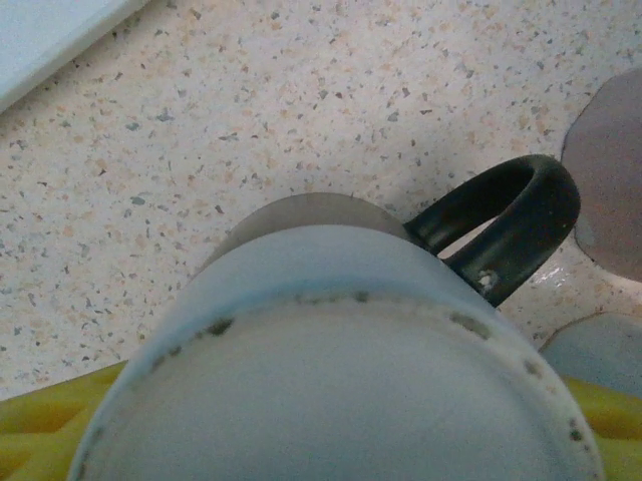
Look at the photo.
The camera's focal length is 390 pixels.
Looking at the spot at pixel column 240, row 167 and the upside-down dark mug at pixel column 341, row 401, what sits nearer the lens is the upside-down dark mug at pixel column 341, row 401.
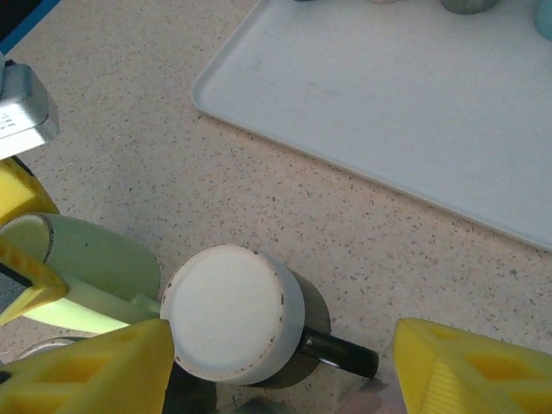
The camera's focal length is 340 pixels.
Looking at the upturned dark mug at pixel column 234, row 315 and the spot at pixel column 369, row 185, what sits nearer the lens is the upturned dark mug at pixel column 234, row 315.
